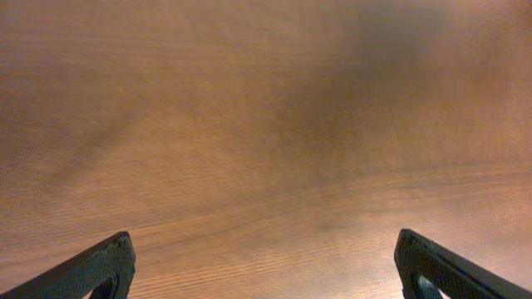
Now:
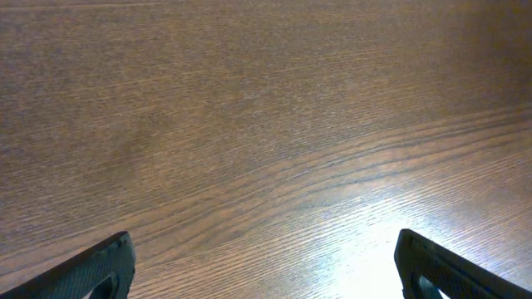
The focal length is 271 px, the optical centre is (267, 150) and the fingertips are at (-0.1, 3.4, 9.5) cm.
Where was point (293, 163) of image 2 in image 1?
[320, 190]
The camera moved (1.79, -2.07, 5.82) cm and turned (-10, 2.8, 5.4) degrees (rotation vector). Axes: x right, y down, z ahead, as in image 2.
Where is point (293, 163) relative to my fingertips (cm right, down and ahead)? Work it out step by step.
Same point in image 1: (320, 190)
Lens distortion: small
Corrected for the turn = (320, 190) rotated by (10, -2.8, -5.4) degrees = (307, 138)
Disparity in y = 138 - 163 = -25 px
Pixels from centre = 138 - 150 = -12 px
Depth = (focal length * move down - pixels from centre * move ahead) / disparity = (271 * (-2.07) - (-12) * 5.82) / (-25) = (-560.97 - (-69.84)) / (-25) = -491.13 / (-25) = 19.6 cm
Right of the camera = (x - centre x) * depth / focal length = (293 - 267) * 19.6 / 271 = 1.9 cm
Down from the camera = (y - centre y) * depth / focal length = (163 - 150) * 19.6 / 271 = 0.9 cm
Offset = (right, down, depth) - fingertips = (1.9, 0.9, 19.6) - (-0.1, 3.4, 9.5) = (2.0, -2.5, 10.1) cm
If I closed now, would that point be between the fingertips? no
